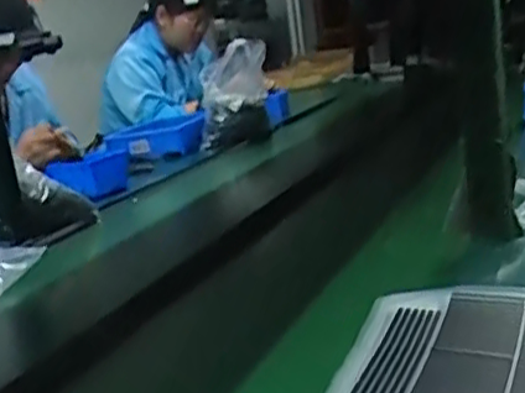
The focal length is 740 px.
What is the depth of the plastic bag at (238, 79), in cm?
172.1
